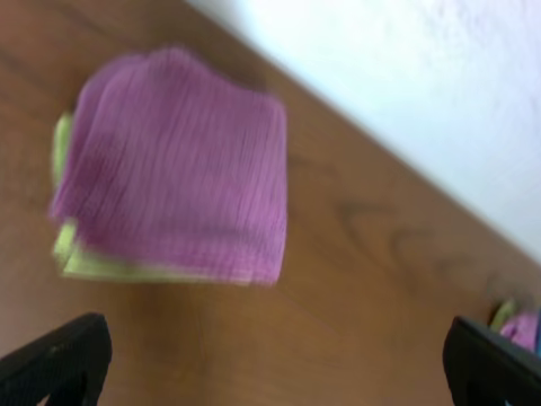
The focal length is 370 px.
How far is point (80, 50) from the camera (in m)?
0.263
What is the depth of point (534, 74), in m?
0.343
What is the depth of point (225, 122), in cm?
26.9
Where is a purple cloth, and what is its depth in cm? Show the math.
Position in the image: (171, 193)
Edge pixels: (73, 137), (287, 183)
Apparent span = sqrt((287 - 73)^2 + (183 - 137)^2) = 219 px
True span ≈ 15.1 cm
Depth = focal length * true span / apparent span = 370 * 15.1 / 219 = 25.5 cm
